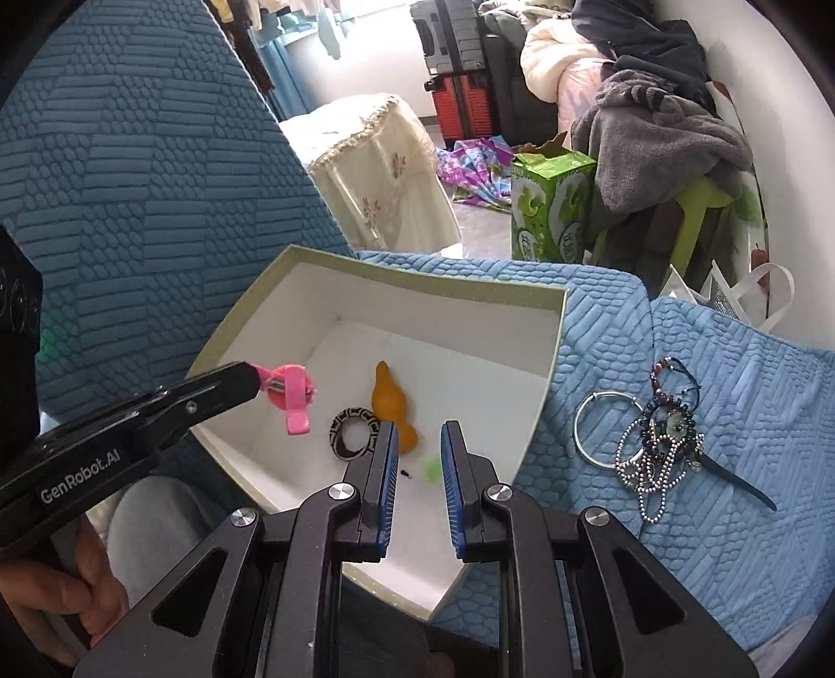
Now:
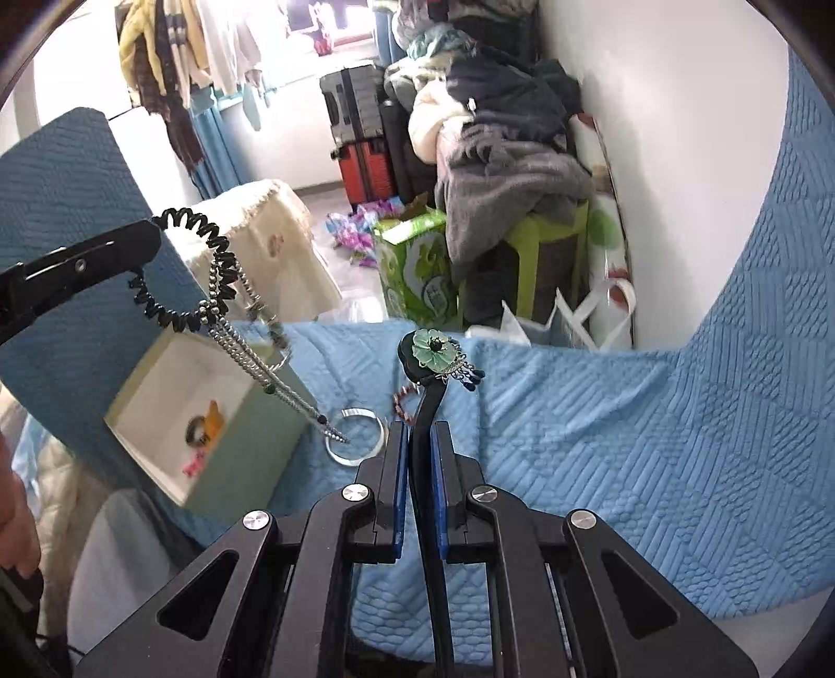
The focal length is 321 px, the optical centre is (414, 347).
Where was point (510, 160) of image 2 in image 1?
[682, 114]
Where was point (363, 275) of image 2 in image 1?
[472, 213]
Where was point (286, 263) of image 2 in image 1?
[408, 187]
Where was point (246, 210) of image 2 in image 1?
[365, 119]
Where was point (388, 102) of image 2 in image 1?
[492, 35]
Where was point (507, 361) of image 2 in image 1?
[736, 340]
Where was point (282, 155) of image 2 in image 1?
[357, 89]
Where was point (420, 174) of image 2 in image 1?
[528, 115]
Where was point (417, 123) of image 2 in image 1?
[534, 59]
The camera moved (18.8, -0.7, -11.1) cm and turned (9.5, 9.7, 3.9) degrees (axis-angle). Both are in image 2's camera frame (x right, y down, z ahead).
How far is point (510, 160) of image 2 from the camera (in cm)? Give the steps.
Same point in image 1: (682, 114)
Lens distortion: too large to triangulate
Depth ≈ 52.7 cm
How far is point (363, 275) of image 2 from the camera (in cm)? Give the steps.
Same point in image 1: (472, 213)
Lens distortion: too large to triangulate
Depth ≈ 125.8 cm
